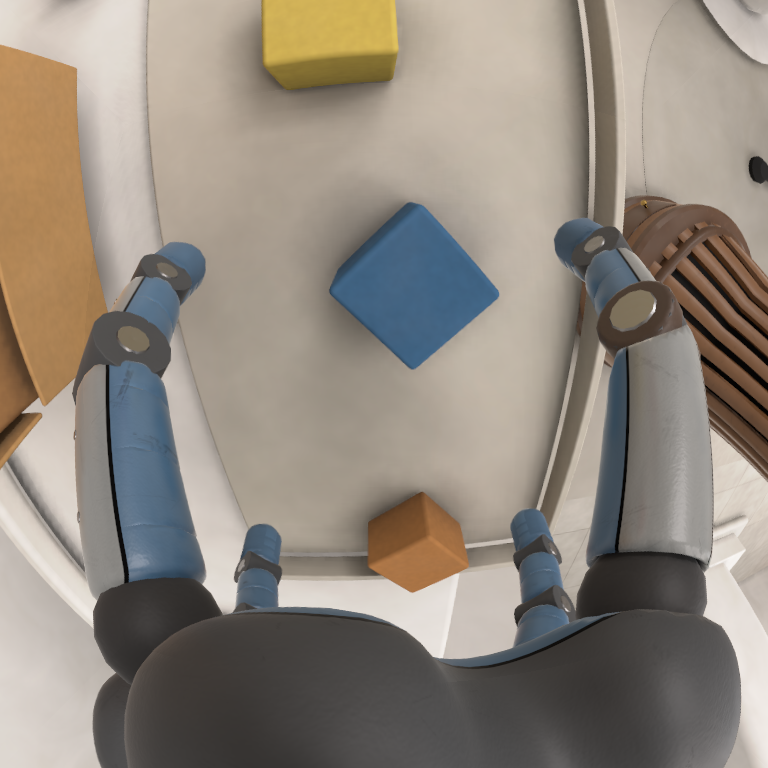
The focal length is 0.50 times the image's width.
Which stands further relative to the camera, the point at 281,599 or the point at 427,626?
the point at 427,626

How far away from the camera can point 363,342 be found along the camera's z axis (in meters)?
0.239

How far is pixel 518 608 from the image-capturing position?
14.6cm

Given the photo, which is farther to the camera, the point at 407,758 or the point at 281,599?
the point at 281,599

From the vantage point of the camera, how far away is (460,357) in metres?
0.246

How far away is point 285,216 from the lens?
20.0 cm

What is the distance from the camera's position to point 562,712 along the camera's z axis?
0.030 meters

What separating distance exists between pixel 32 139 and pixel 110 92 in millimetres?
93

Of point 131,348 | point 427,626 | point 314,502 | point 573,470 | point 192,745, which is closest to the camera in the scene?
point 192,745

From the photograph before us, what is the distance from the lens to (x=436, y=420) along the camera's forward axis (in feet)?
0.884

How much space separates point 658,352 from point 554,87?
0.657 feet

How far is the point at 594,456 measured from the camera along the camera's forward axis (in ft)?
4.519

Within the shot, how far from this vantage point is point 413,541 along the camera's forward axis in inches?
10.41

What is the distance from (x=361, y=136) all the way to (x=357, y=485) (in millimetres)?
247

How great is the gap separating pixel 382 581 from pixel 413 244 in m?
0.359

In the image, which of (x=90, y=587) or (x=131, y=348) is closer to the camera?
(x=90, y=587)

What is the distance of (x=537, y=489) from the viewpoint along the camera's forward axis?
0.309 metres

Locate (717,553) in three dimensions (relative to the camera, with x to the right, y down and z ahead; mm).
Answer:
(2187, 1111, 1656)

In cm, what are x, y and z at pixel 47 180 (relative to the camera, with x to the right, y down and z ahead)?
(-17.1, -10.3, 12.1)

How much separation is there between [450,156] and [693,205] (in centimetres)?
94.0

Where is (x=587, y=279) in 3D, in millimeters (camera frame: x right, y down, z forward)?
(62, -32, 102)

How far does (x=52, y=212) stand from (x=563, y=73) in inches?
11.57

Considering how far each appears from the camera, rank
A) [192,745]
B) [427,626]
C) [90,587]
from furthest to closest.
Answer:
1. [427,626]
2. [90,587]
3. [192,745]
